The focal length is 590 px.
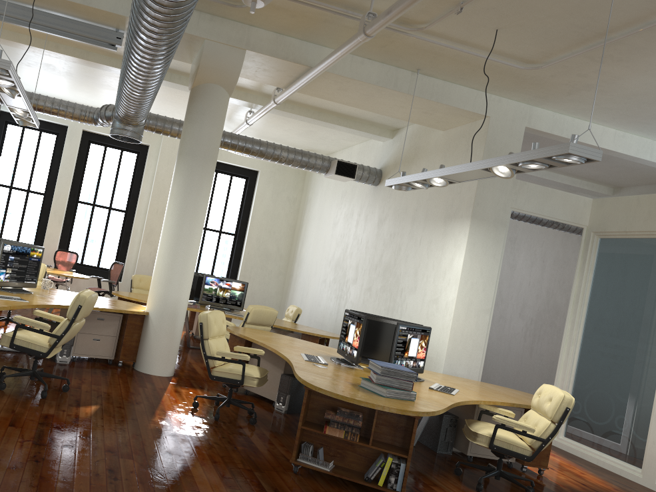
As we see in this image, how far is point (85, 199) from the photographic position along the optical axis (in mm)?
18946

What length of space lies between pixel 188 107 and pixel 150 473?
4815 mm

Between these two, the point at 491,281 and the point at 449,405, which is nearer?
the point at 449,405

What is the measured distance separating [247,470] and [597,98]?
637 cm

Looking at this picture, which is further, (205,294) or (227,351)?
(205,294)

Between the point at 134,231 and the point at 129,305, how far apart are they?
6.25 metres

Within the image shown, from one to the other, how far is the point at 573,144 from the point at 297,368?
2837mm

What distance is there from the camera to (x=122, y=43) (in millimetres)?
7483

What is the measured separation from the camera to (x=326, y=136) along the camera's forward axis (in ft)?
39.6

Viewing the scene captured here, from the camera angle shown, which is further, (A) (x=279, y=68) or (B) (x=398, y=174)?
(B) (x=398, y=174)

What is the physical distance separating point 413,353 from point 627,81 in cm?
400

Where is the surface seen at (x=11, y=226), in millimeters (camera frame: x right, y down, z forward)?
(-10040, -622, 17412)

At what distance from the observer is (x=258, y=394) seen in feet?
23.1

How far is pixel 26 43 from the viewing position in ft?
27.9

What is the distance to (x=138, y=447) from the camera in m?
4.35

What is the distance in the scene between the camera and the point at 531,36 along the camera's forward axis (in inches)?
261

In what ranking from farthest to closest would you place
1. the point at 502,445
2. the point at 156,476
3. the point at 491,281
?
the point at 491,281
the point at 502,445
the point at 156,476

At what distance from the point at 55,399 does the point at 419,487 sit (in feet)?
10.7

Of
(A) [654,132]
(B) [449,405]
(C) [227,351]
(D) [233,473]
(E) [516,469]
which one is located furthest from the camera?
(A) [654,132]

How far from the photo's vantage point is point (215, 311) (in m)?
6.10

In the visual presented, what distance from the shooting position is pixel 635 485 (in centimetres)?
746

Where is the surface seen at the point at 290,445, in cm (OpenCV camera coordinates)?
(-35, 183, 549)

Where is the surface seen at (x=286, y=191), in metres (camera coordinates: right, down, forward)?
(-1.02, -1.34, 14.64)
